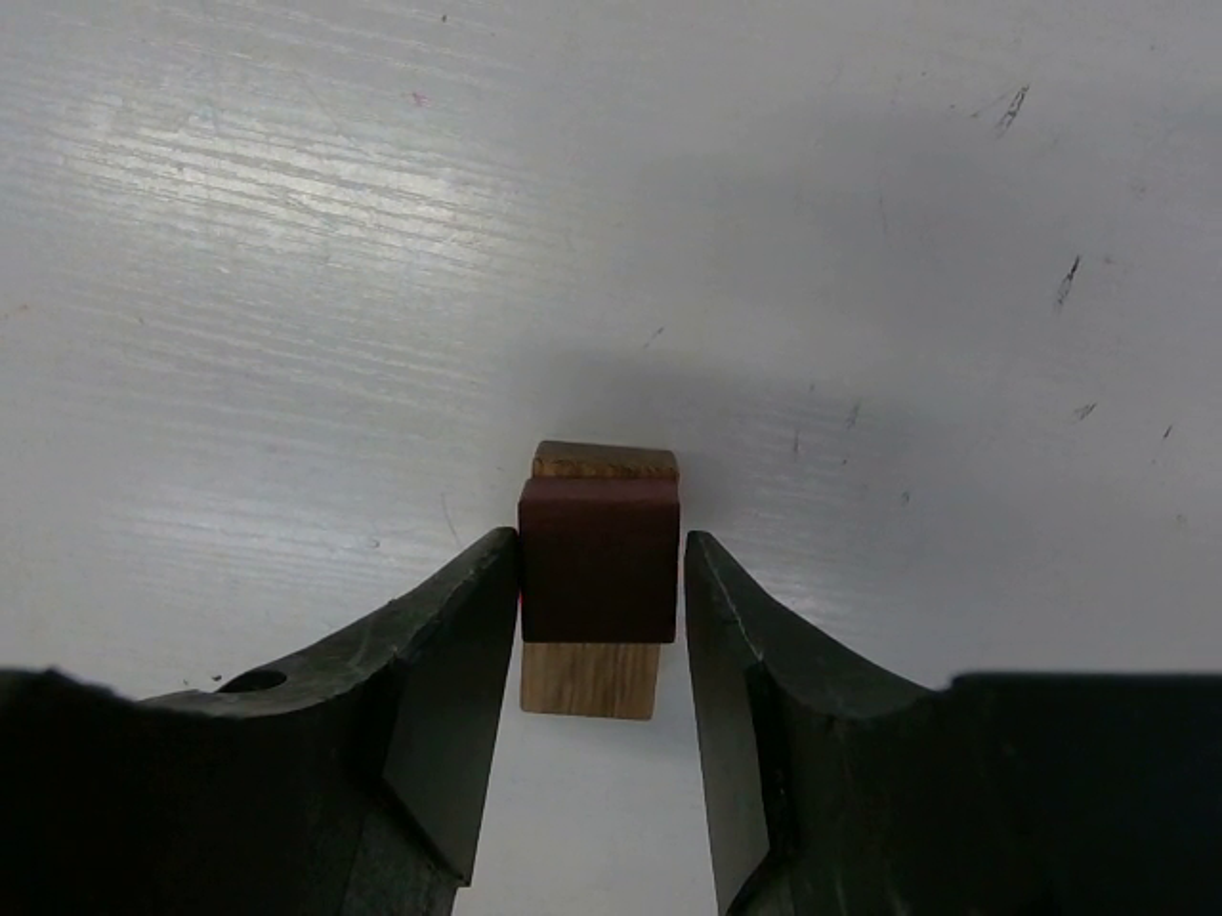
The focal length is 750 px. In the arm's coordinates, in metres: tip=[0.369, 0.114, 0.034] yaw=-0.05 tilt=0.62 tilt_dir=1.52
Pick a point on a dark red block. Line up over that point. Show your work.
Dark red block: pixel (598, 560)
Spot straight below the gripper: (598, 548)
Error right in the image ≈ 0.000 m
Error up in the image ≈ 0.000 m
Image right, in the arm's axes = (cos(yaw), sin(yaw)) = (cos(-0.05), sin(-0.05)) = (0.999, -0.050)
Image up, in the arm's axes = (-sin(yaw), cos(yaw)) = (0.050, 0.999)
Move = error right · image right + error up · image up = 0.000 · (0.999, -0.050) + 0.000 · (0.050, 0.999) = (0.000, 0.000) m
New position = tip + move = (0.369, 0.114) + (0.000, 0.000) = (0.369, 0.114) m
Length of the move = √(0.000² + 0.000²) = 0.000 m
Already lined up (within 0.02 m)? 0.000 < 0.02, so yes
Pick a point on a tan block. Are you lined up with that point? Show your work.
Tan block: pixel (594, 678)
Spot straight below the gripper: (598, 548)
Error right in the image ≈ -0.001 m
Error up in the image ≈ -0.032 m
Image right, in the arm's axes = (cos(yaw), sin(yaw)) = (cos(-0.05), sin(-0.05)) = (0.999, -0.050)
Image up, in the arm's axes = (-sin(yaw), cos(yaw)) = (0.050, 0.999)
Move = error right · image right + error up · image up = -0.001 · (0.999, -0.050) + (-0.032) · (0.050, 0.999) = (-0.003, -0.032) m
New position = tip + move = (0.369, 0.114) + (-0.003, -0.032) = (0.366, 0.082) m
Length of the move = √((-0.003)² + (-0.032)²) = 0.032 m
Lined up (within 0.02 m)? 0.032 ≥ 0.02, so no
